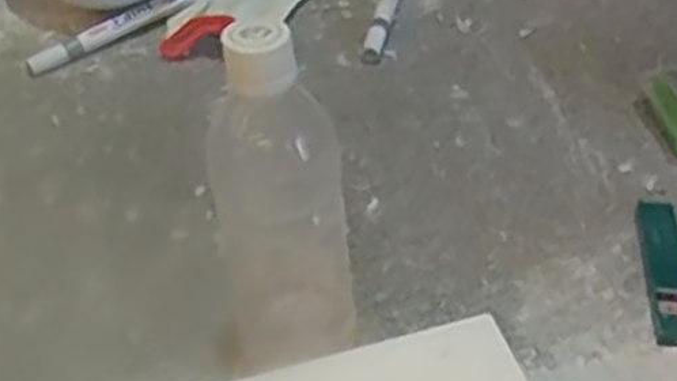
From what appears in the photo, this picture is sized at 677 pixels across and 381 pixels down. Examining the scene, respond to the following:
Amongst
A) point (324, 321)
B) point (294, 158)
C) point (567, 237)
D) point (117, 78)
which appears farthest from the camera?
point (117, 78)

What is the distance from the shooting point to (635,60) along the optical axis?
750 mm

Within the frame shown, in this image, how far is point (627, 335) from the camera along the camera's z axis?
1.820 ft

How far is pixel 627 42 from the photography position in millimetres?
771

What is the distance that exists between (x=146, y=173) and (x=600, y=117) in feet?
1.062

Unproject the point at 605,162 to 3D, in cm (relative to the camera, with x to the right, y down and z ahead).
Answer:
(18.4, -1.9, 66.2)

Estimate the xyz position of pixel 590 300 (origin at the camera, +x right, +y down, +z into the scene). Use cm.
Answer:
(15.2, 6.6, 57.7)

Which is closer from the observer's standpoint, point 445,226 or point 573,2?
point 445,226

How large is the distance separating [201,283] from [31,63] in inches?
10.31

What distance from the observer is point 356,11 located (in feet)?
2.646

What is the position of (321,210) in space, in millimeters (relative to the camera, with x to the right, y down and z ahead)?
(-8, 10, 479)

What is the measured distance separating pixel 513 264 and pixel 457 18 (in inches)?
10.40

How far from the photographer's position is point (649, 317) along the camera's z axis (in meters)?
0.560

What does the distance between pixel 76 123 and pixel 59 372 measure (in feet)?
0.723

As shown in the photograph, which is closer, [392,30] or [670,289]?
[670,289]

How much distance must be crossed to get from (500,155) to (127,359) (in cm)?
29.0

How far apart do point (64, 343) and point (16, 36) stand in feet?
1.057

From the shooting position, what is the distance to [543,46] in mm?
763

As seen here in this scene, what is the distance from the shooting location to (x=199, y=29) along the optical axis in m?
0.760

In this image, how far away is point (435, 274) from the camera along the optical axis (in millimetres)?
597

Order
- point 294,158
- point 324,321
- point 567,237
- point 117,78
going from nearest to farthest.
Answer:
1. point 294,158
2. point 324,321
3. point 567,237
4. point 117,78

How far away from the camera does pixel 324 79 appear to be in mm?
739
